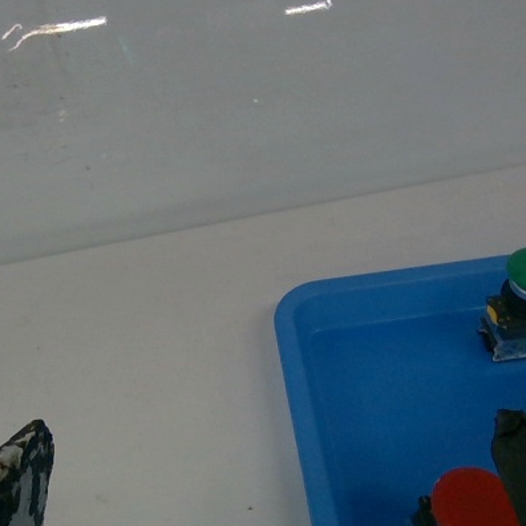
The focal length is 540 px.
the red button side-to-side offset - 9.4 centimetres right
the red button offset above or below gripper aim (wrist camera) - 11.3 centimetres down
